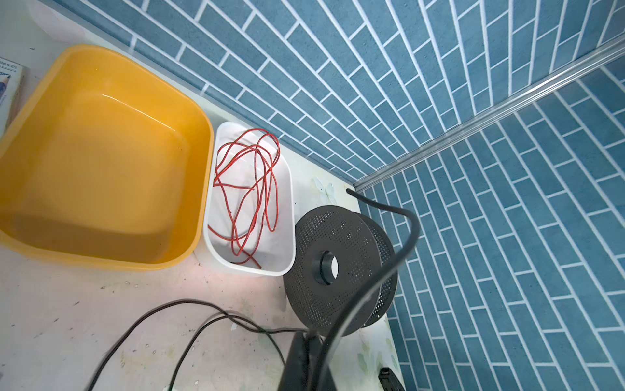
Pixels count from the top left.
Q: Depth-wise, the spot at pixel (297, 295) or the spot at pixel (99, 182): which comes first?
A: It's the spot at pixel (99, 182).
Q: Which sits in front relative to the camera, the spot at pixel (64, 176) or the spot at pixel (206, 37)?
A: The spot at pixel (64, 176).
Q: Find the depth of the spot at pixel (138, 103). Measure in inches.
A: I'd say 12.6 inches.
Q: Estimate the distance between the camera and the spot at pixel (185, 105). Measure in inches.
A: Around 13.0 inches.
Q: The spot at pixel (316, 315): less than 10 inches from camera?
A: No.
